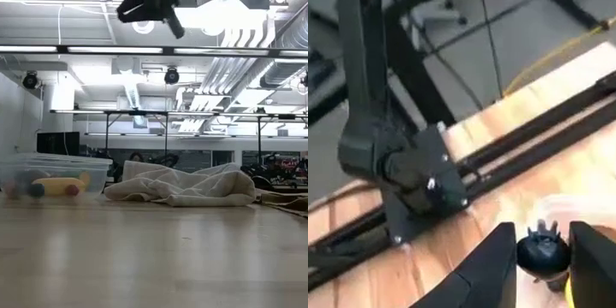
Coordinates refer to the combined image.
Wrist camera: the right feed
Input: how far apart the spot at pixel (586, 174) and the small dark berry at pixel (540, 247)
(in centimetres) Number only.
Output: 44.7
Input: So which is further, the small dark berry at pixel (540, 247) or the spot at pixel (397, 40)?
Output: spot at pixel (397, 40)
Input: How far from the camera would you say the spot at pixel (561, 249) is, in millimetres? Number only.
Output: 96
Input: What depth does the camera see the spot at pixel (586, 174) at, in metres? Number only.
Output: 0.515
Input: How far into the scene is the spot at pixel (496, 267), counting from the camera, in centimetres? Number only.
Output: 7.5
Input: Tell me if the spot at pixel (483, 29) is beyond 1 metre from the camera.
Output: yes
